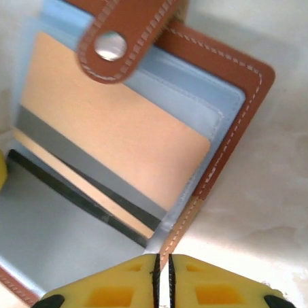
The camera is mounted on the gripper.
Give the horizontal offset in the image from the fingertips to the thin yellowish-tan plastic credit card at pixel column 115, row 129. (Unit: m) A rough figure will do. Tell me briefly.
Something like 0.02 m to the left.
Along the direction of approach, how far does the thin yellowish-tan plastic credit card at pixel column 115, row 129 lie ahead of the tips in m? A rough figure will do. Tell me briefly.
0.04 m along the approach axis.
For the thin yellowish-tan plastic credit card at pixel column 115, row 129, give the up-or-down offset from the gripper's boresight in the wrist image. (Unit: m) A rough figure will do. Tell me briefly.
Just 0.04 m up.
